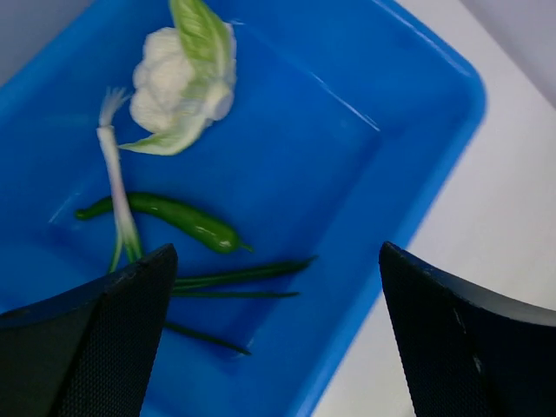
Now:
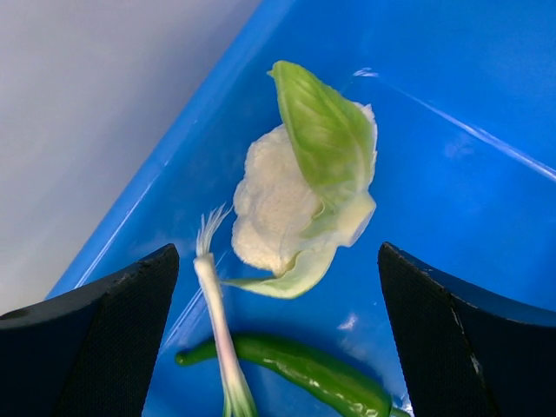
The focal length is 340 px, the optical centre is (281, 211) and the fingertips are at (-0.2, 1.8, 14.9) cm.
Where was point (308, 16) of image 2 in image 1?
out of view
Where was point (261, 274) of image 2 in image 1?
[150, 137]
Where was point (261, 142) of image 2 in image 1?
[156, 33]
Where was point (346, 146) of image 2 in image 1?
[210, 37]
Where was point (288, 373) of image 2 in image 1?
[167, 216]
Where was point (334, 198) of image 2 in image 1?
[202, 72]
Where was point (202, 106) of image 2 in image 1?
out of view
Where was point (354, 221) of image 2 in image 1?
[216, 97]
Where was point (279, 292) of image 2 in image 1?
[163, 150]
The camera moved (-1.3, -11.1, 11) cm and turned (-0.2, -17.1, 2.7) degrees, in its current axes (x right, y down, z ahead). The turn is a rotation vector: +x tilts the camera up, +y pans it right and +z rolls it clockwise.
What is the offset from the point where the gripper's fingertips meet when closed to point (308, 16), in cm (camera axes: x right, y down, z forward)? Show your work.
In image 1: out of view, so can't triangulate
Estimated depth ≈ 19.5 cm
Right of the camera = (x - centre x) * depth / focal length = (308 - 281) * 19.5 / 340 = 1.5 cm
Down from the camera = (y - centre y) * depth / focal length = (16 - 211) * 19.5 / 340 = -11.2 cm
Offset = (right, down, depth) - fingertips = (1.5, -11.2, 19.5) - (-0.2, 1.8, 14.9) = (1.7, -13.0, 4.6) cm
If I closed now, would that point be between the fingertips? no
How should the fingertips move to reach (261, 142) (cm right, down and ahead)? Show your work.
In image 1: (156, 33)
Lens distortion: small
With the camera's turn undone = (156, 33) rotated by (0.2, 17.1, -2.7) degrees = (255, 46)
Disparity in y = 46 - 142 = -96 px
Pixels from centre = 46 - 211 = -165 px
Depth = (focal length * move down - pixels from centre * move ahead) / disparity = (340 * (-11.1) - (-165) * 11) / (-96) = (-3774 - (-1815)) / (-96) = -1959 / (-96) = 20.4 cm
Right of the camera = (x - centre x) * depth / focal length = (261 - 281) * 20.4 / 340 = -1.2 cm
Down from the camera = (y - centre y) * depth / focal length = (142 - 211) * 20.4 / 340 = -4.1 cm
Offset = (right, down, depth) - fingertips = (-1.2, -4.1, 20.4) - (-0.2, 1.8, 14.9) = (-1.0, -5.9, 5.5) cm
If I closed now, would that point be between the fingertips? no
